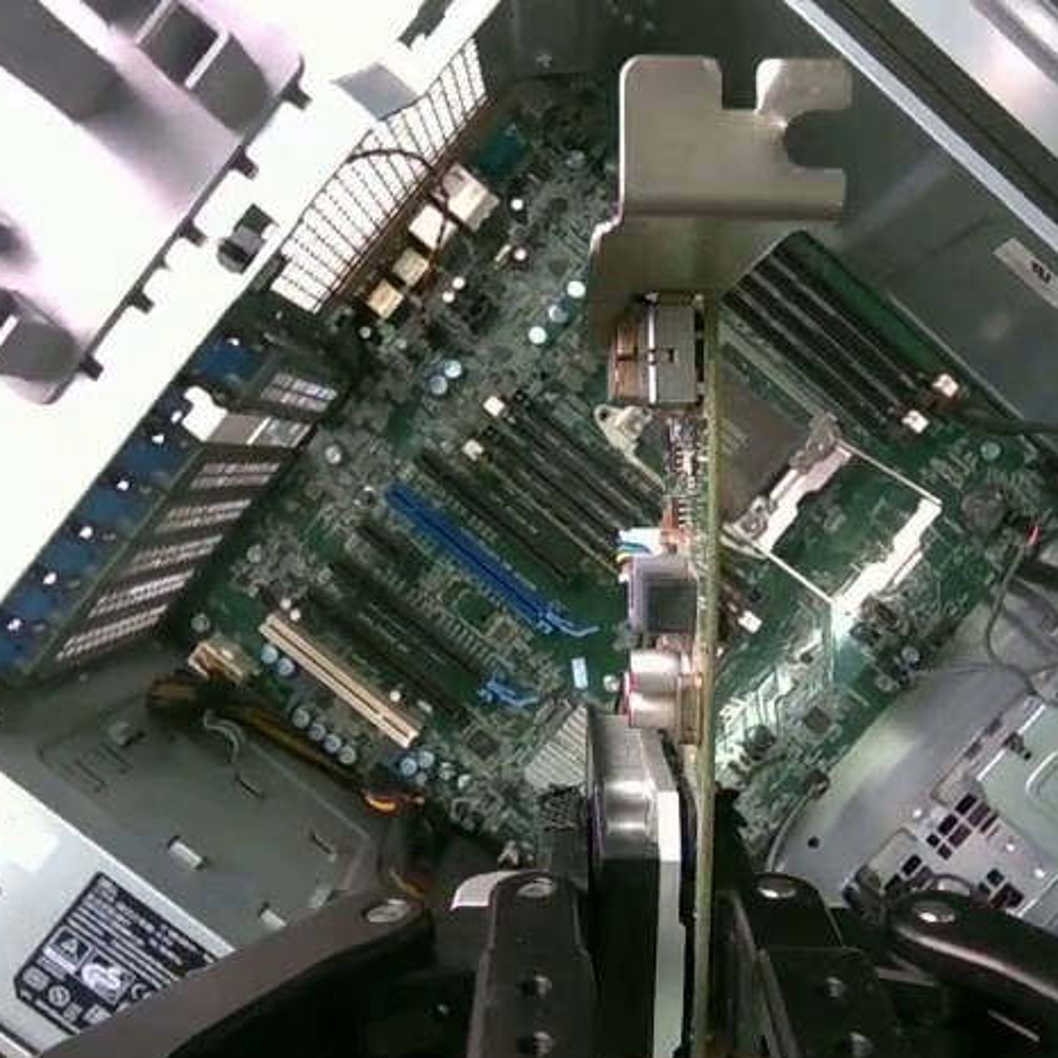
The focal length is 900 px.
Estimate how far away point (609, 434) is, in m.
0.407
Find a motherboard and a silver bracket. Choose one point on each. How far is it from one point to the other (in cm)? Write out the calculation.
Motherboard: at (418, 600), depth ≈ 41.4 cm
Silver bracket: at (711, 187), depth ≈ 9.5 cm
Gap in the image plane ≈ 10.8 cm
Depth gap = 41.4 − 9.5 = 31.9 cm
Total distance = √(gap in the image plane² + depth gap²) = √(10.8² + 31.9²) = 33.7 cm
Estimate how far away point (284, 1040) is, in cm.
8.5
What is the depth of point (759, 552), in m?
0.412
